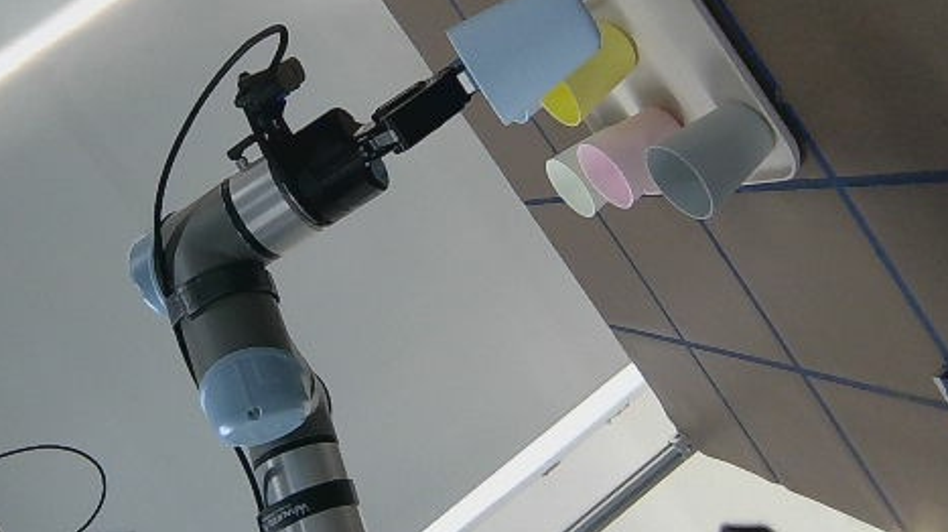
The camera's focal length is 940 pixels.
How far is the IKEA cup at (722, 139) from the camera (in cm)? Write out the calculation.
Actual size ≈ 10.4 cm
Edges: (666, 197), (753, 109)
Apparent size = sqrt((753 - 666)^2 + (197 - 109)^2) = 124 px
Depth = focal length * actual size / apparent size = 940 * 10.4 / 124 = 78.8 cm
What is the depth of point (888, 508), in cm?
104.0
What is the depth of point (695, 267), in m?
1.08
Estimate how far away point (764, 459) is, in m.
1.27
